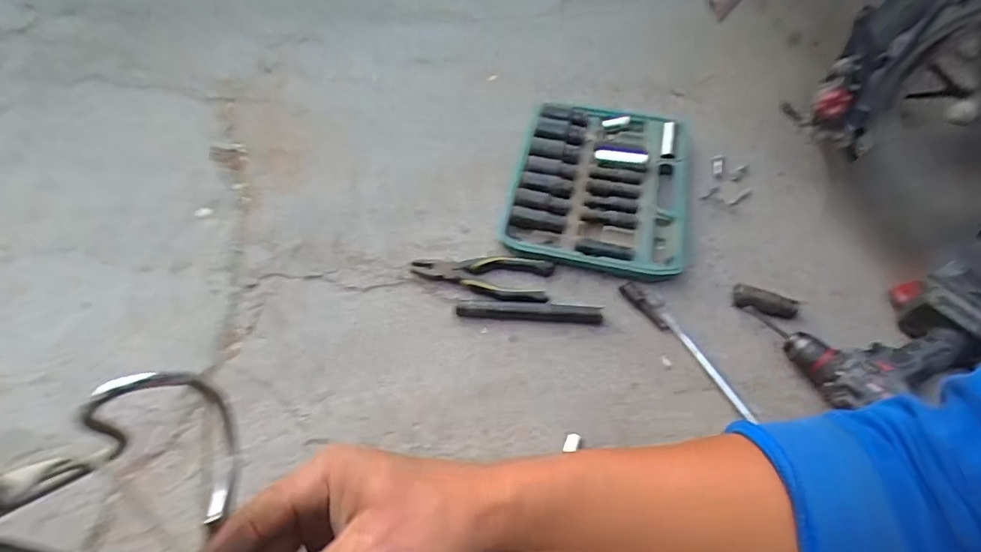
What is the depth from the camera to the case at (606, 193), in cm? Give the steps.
Opposite edges: (500, 225), (688, 224)
True size parallel to the image plane ~ 28.9 cm
Apparent size = sqrt((688 - 500)**2 + (225 - 224)**2) = 188 px
Focal length ~ 500 px
Distance from the camera = focal length * true size / apparent size = 500 * 28.9 / 188 = 76.9 cm
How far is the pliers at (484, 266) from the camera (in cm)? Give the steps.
Opposite edges: (410, 266), (553, 273)
True size parallel to the image plane ~ 19.4 cm
Apparent size = sqrt((553 - 410)**2 + (273 - 266)**2) = 143 px
Distance from the camera = focal length * true size / apparent size = 500 * 19.4 / 143 = 67.8 cm
